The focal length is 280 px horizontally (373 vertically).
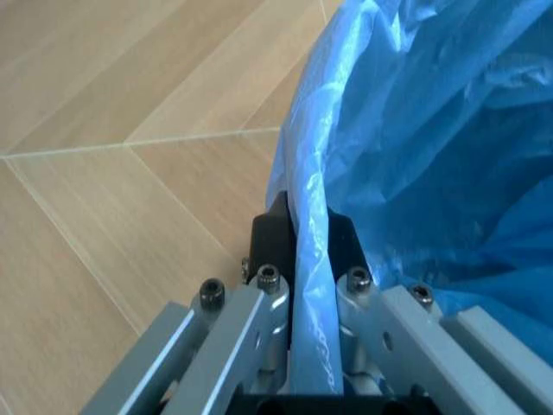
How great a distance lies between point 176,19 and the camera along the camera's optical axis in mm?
606

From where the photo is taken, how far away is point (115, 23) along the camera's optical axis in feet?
1.949

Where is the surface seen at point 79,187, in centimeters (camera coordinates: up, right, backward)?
(2.7, -31.3, -44.9)

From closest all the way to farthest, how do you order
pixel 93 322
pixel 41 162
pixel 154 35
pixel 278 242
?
pixel 278 242 → pixel 93 322 → pixel 41 162 → pixel 154 35

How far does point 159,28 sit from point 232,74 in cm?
18.9

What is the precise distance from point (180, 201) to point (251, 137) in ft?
0.491

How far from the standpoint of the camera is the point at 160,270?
0.406 meters

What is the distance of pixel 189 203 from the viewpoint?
44.7 centimetres

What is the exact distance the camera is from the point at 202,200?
45.0 cm

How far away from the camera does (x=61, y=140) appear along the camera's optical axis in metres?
0.481

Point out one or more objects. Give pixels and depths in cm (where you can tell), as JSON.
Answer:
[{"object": "floor", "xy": [112, 174], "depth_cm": 46.0}, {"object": "trash bin", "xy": [431, 130]}]

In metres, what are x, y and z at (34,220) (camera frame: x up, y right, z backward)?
(-0.012, -0.368, -0.426)

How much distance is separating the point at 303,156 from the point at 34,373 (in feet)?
1.413

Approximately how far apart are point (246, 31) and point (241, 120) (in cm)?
18.7

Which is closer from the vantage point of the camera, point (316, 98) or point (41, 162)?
point (316, 98)

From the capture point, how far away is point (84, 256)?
40.8 cm

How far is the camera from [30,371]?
35.1cm

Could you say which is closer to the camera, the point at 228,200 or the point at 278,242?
the point at 278,242
